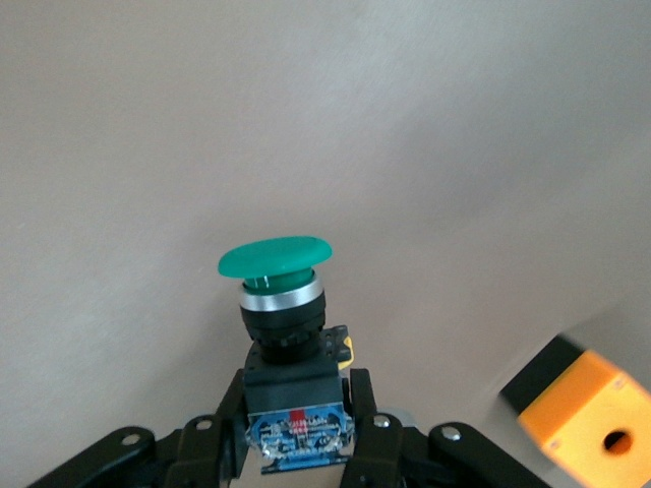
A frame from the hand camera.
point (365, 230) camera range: 28.7 centimetres
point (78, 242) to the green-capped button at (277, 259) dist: 22.1 centimetres
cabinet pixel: not in frame
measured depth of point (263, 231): 28.3 centimetres
